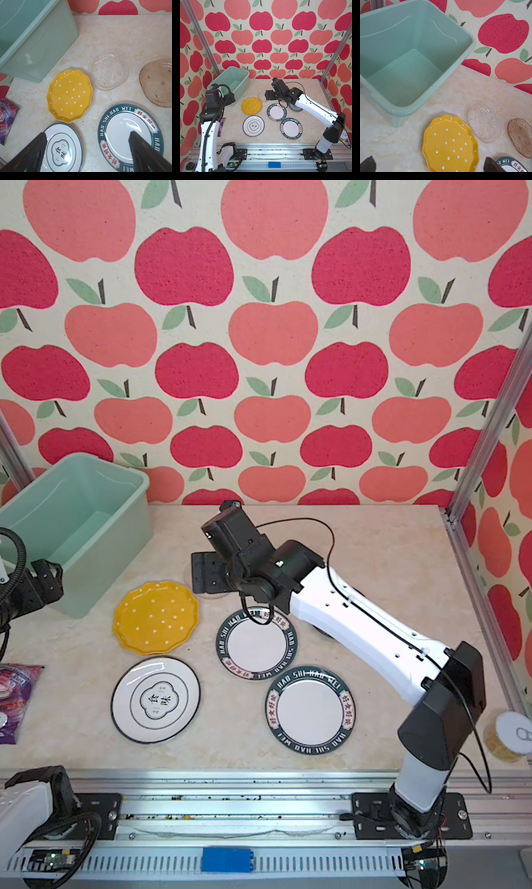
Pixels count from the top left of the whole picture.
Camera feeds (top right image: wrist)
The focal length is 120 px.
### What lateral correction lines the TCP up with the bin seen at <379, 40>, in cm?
Approximately 15.0 centimetres to the left.

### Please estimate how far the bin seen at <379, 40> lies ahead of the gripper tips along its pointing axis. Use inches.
About 13.6 inches.

